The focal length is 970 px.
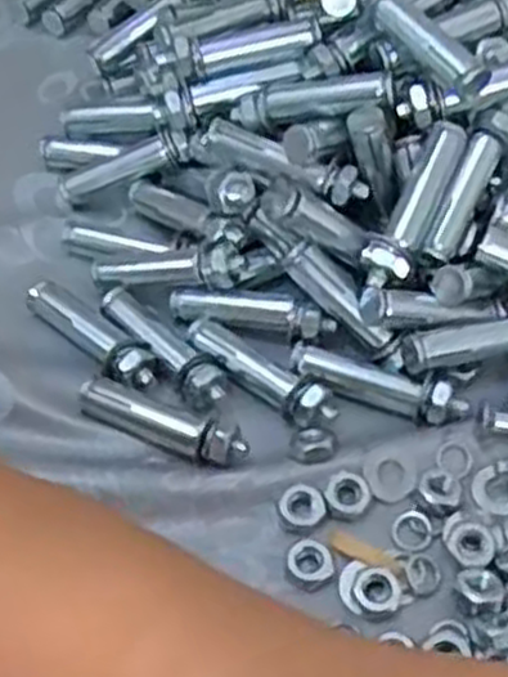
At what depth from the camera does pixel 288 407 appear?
0.30m

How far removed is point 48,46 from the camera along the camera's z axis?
416mm

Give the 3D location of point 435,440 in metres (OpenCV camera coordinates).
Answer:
(0.055, 0.031, 0.296)

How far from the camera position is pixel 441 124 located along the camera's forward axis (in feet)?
1.00

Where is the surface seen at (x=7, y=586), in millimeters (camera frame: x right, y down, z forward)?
(-53, 53, 204)

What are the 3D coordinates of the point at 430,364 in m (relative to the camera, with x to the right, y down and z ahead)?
(0.053, 0.008, 0.297)

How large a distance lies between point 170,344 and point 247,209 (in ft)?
0.17

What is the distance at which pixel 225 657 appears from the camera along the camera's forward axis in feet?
0.59

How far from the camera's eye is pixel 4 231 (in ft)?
1.15

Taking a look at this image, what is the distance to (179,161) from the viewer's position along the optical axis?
13.76 inches

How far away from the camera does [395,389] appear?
306mm

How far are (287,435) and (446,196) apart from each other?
9.0 cm

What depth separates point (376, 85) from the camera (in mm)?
310

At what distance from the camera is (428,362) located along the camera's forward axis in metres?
0.30

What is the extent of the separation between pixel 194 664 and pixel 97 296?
0.17m

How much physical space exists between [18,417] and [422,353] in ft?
0.41
